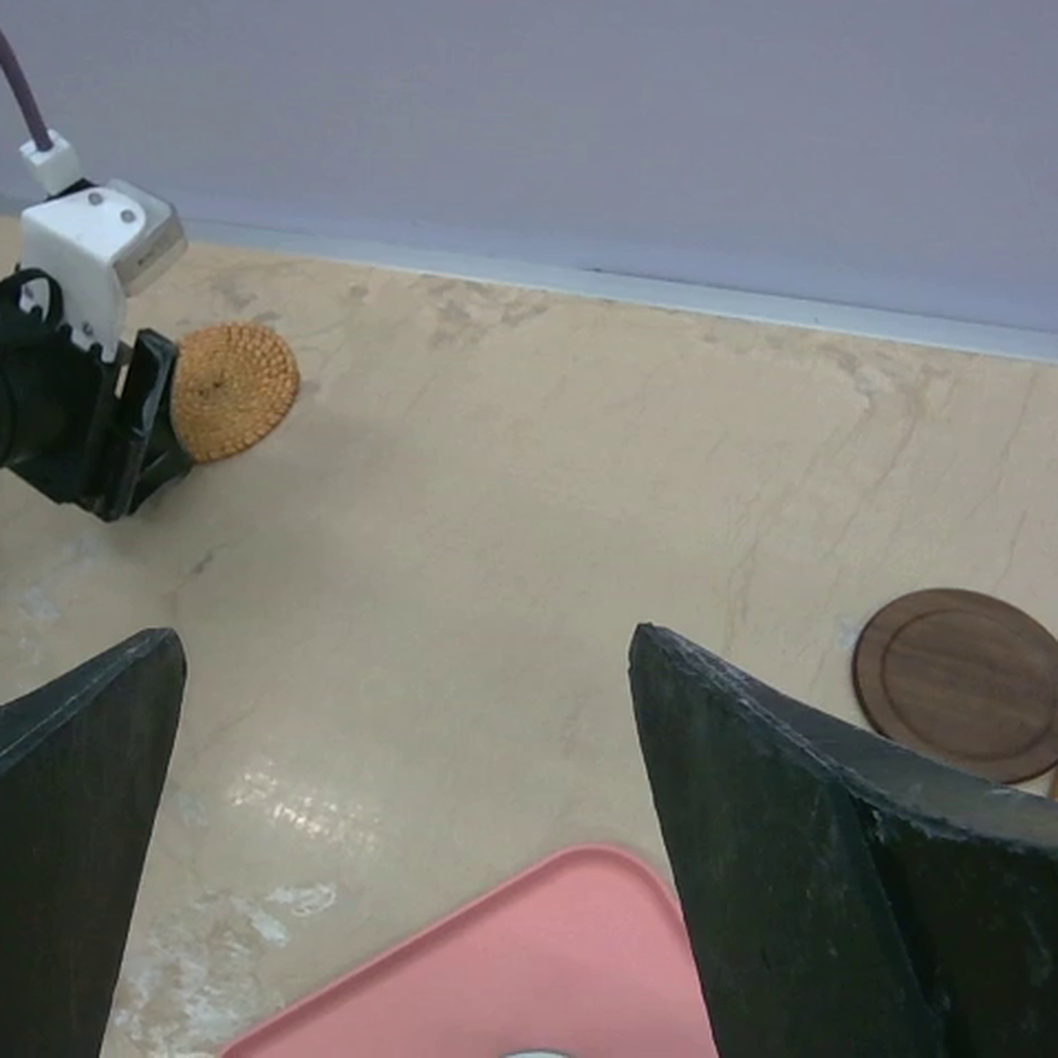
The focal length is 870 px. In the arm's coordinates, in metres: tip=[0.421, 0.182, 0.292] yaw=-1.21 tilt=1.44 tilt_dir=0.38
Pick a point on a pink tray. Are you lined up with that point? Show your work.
Pink tray: pixel (565, 959)
Where the gripper would land if lowered vertically: (533, 907)
Offset right in the image ≈ 0.011 m
Offset up in the image ≈ -0.021 m
Image right, in the arm's axes = (cos(yaw), sin(yaw)) = (cos(-1.21), sin(-1.21)) = (0.353, -0.936)
Image up, in the arm's axes = (-sin(yaw), cos(yaw)) = (0.936, 0.353)
Move = offset right · image right + offset up · image up = 0.011 · (0.353, -0.936) + (-0.021) · (0.936, 0.353) = (-0.016, -0.018) m
New position = tip + move = (0.421, 0.182) + (-0.016, -0.018) = (0.405, 0.164) m
Distance to move = √((-0.016)² + (-0.018)²) = 0.024 m
Lined up (within 0.02 m)? 0.024 ≥ 0.02, so no
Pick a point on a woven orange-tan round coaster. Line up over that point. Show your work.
Woven orange-tan round coaster: pixel (239, 373)
Where the gripper would land if lowered vertically: (533, 907)
Offset right in the image ≈ -0.158 m
Offset up in the image ≈ 0.316 m
Image right, in the arm's axes = (cos(yaw), sin(yaw)) = (cos(-1.21), sin(-1.21)) = (0.353, -0.936)
Image up, in the arm's axes = (-sin(yaw), cos(yaw)) = (0.936, 0.353)
Move = offset right · image right + offset up · image up = -0.158 · (0.353, -0.936) + 0.316 · (0.936, 0.353) = (0.240, 0.259) m
New position = tip + move = (0.421, 0.182) + (0.240, 0.259) = (0.661, 0.441) m
Distance to move = √(0.240² + 0.259²) = 0.353 m
Lined up before moving (within 0.02 m)? 0.353 ≥ 0.02, so no
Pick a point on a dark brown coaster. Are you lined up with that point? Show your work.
Dark brown coaster: pixel (962, 677)
Where the gripper would land if lowered vertically: (533, 907)
Offset right in the image ≈ 0.197 m
Offset up in the image ≈ 0.085 m
Image right, in the arm's axes = (cos(yaw), sin(yaw)) = (cos(-1.21), sin(-1.21)) = (0.353, -0.936)
Image up, in the arm's axes = (-sin(yaw), cos(yaw)) = (0.936, 0.353)
Move = offset right · image right + offset up · image up = 0.197 · (0.353, -0.936) + 0.085 · (0.936, 0.353) = (0.149, -0.154) m
New position = tip + move = (0.421, 0.182) + (0.149, -0.154) = (0.570, 0.028) m
Distance to move = √(0.149² + (-0.154)²) = 0.214 m
Lined up (within 0.02 m)? 0.214 ≥ 0.02, so no
